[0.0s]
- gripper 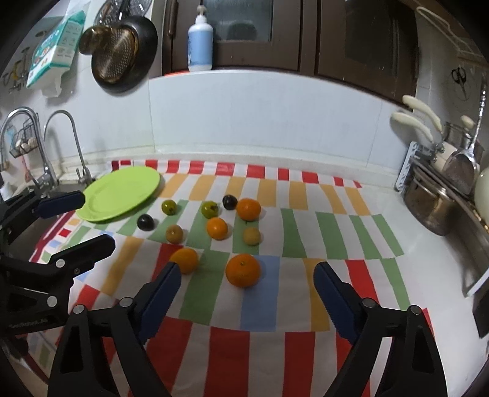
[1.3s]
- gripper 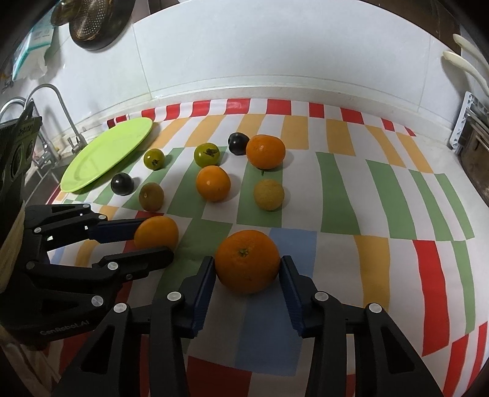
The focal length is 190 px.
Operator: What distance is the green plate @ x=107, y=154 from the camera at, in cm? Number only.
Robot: 26.5
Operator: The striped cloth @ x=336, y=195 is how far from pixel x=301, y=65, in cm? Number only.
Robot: 24.9
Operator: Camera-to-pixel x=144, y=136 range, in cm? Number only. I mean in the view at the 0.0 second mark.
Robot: 42.5
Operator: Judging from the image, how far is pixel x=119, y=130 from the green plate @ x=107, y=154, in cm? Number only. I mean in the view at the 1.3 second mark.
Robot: 8.5
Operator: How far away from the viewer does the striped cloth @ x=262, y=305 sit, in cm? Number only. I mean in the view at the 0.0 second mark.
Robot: 19.3
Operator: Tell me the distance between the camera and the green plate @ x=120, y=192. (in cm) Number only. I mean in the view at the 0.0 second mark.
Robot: 35.7
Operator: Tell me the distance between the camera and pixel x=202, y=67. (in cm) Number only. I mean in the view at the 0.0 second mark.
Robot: 33.1
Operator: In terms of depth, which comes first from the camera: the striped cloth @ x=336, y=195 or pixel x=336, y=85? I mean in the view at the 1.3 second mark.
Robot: striped cloth @ x=336, y=195
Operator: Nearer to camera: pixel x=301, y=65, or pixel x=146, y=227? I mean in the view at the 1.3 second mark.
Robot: pixel x=146, y=227
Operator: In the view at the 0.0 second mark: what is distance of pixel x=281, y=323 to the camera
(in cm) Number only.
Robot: 17.4
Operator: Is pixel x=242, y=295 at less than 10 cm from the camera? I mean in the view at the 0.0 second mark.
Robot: No.
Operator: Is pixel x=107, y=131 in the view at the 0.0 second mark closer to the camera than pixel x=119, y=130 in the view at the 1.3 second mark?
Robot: No.
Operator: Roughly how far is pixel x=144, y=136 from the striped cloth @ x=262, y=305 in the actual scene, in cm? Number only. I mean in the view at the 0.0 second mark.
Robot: 48.2
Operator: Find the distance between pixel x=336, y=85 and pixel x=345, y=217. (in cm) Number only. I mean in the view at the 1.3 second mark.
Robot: 26.3
